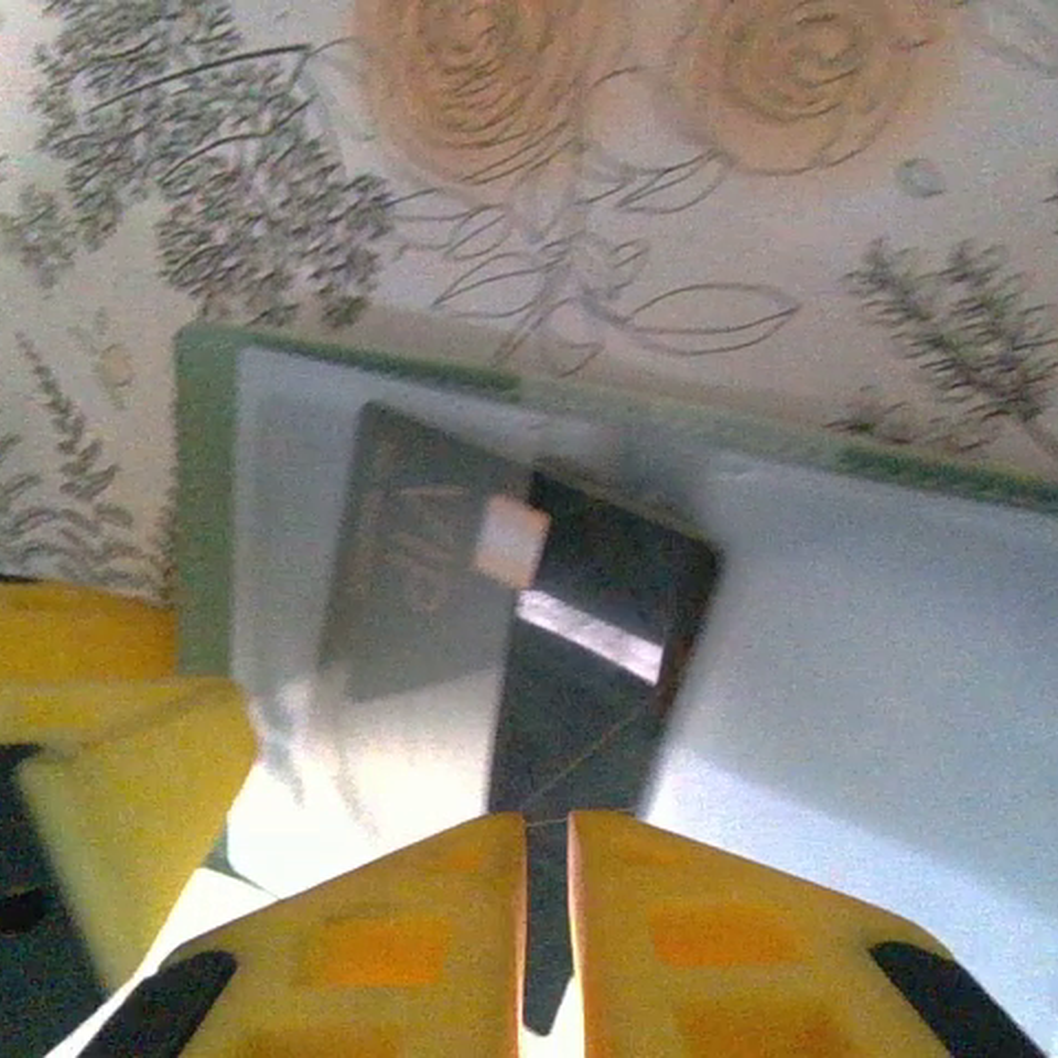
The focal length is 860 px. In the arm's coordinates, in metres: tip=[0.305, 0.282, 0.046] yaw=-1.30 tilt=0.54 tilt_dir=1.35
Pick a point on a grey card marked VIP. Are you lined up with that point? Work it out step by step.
Grey card marked VIP: pixel (411, 574)
Going straight down, the gripper lands at: (620, 777)
Gap right in the image ~ -0.031 m
Gap up in the image ~ 0.023 m
Image right, in the arm's axes = (cos(yaw), sin(yaw)) = (cos(-1.30), sin(-1.30)) = (0.267, -0.964)
Image up, in the arm's axes = (-sin(yaw), cos(yaw)) = (0.964, 0.267)
Move = gap right * image right + gap up * image up = -0.031 * (0.267, -0.964) + 0.023 * (0.964, 0.267) = (0.014, 0.036) m
New position = tip + move = (0.305, 0.282) + (0.014, 0.036) = (0.319, 0.318) m
Length of the move = sqrt(0.014**2 + 0.036**2) = 0.039 m
Lined up (within 0.02 m)? 0.039 >= 0.02, so no
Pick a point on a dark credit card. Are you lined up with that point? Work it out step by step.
Dark credit card: pixel (598, 642)
Going straight down, the gripper lands at: (620, 777)
Gap right in the image ~ -0.002 m
Gap up in the image ~ 0.017 m
Image right, in the arm's axes = (cos(yaw), sin(yaw)) = (cos(-1.30), sin(-1.30)) = (0.267, -0.964)
Image up, in the arm's axes = (-sin(yaw), cos(yaw)) = (0.964, 0.267)
Move = gap right * image right + gap up * image up = -0.002 * (0.267, -0.964) + 0.017 * (0.964, 0.267) = (0.016, 0.006) m
New position = tip + move = (0.305, 0.282) + (0.016, 0.006) = (0.321, 0.288) m
Length of the move = sqrt(0.016**2 + 0.006**2) = 0.017 m
Lined up (within 0.02 m)? 0.017 < 0.02, so yes
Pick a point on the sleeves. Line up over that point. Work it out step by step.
Sleeves: pixel (929, 662)
Going straight down, the gripper lands at: (620, 777)
Gap right in the image ~ 0.036 m
Gap up in the image ~ 0.020 m
Image right, in the arm's axes = (cos(yaw), sin(yaw)) = (cos(-1.30), sin(-1.30)) = (0.267, -0.964)
Image up, in the arm's axes = (-sin(yaw), cos(yaw)) = (0.964, 0.267)
Move = gap right * image right + gap up * image up = 0.036 * (0.267, -0.964) + 0.020 * (0.964, 0.267) = (0.029, -0.029) m
New position = tip + move = (0.305, 0.282) + (0.029, -0.029) = (0.334, 0.253) m
Length of the move = sqrt(0.029**2 + (-0.029)**2) = 0.041 m
Already lined up (within 0.02 m)? 0.041 >= 0.02, so no
